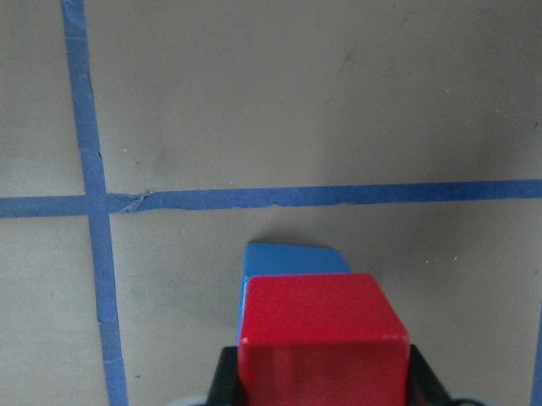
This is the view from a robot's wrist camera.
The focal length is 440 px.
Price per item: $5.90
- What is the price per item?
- $5.90
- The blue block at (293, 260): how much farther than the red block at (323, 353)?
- 0.079m
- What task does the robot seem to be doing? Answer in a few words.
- Stacking blocks
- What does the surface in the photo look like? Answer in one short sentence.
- It is a plain grey surface marked with lines of blue tape.
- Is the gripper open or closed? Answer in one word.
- Closed
